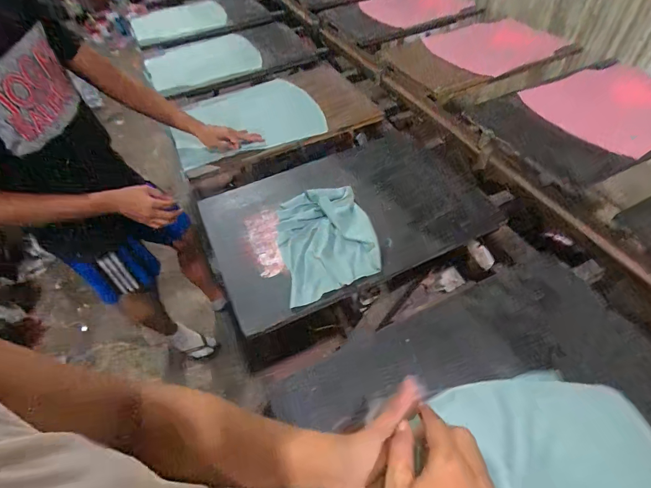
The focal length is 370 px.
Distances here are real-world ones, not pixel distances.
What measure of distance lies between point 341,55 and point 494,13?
4.277 ft

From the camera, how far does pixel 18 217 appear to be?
840mm

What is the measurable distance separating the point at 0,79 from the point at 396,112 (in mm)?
986

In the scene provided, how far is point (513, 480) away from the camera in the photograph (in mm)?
397

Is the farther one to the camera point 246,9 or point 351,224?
point 246,9

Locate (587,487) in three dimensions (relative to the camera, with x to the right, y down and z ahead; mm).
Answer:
(276, 257, 388)

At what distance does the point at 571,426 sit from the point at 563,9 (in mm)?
2081

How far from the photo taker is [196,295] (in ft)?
6.16

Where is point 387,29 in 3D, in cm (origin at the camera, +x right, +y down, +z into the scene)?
(23.7, -81.5, 139.8)

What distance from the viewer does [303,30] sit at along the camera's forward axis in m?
1.70

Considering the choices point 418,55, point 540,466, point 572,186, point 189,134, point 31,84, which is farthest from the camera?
point 418,55

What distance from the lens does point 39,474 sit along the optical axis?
0.20m

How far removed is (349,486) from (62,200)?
2.719 ft

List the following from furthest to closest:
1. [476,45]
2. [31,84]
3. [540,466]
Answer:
[476,45] > [31,84] > [540,466]

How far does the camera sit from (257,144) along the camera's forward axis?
1030mm

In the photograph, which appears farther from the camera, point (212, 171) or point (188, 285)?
point (188, 285)

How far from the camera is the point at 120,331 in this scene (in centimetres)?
159.5

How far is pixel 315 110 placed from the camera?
1.35 metres

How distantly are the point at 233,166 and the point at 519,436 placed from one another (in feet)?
2.97

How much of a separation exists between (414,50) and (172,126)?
2.721 ft

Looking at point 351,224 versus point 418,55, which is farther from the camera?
point 418,55

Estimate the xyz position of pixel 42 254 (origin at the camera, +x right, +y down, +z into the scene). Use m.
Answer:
(-1.505, 0.057, 1.955)

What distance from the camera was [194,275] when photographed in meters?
1.58
